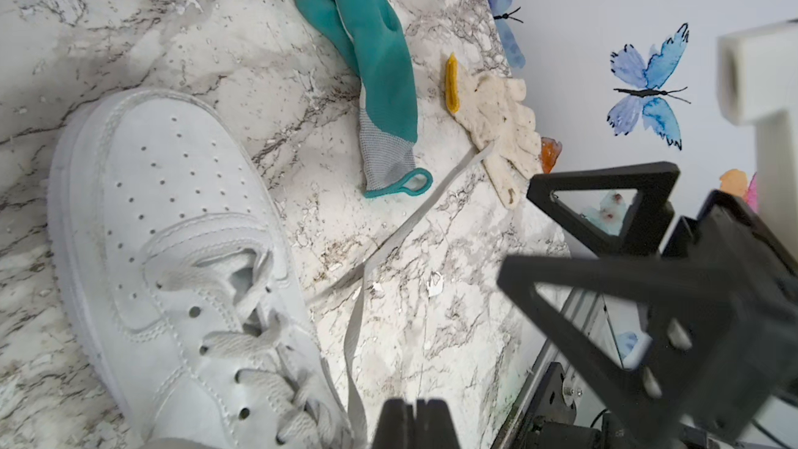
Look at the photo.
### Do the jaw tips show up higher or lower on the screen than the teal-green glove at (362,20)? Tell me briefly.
The jaw tips are lower in the image.

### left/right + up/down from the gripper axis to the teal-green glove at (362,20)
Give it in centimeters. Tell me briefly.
Shift 3.3 cm left and 5.4 cm up.

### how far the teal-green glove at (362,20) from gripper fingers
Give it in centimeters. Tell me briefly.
That's about 26.2 cm.

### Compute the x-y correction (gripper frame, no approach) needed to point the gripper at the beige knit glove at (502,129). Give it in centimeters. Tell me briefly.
Shift 11.4 cm right and 8.0 cm down.

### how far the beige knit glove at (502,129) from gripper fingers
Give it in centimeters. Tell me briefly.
That's about 43.3 cm.

